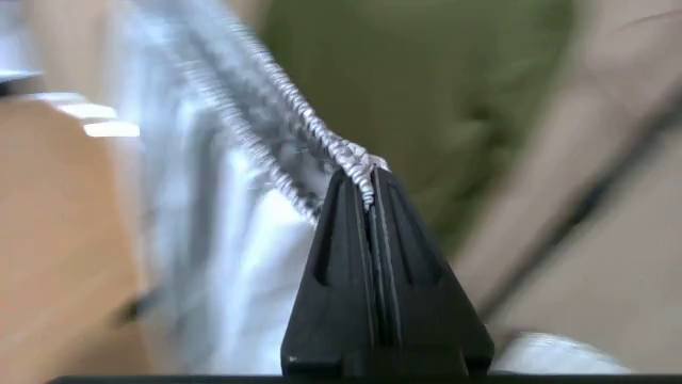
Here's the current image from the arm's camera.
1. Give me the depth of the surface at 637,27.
19.0 inches
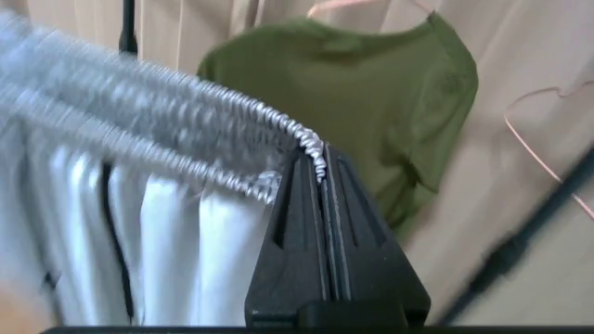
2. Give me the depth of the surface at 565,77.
18.4 inches
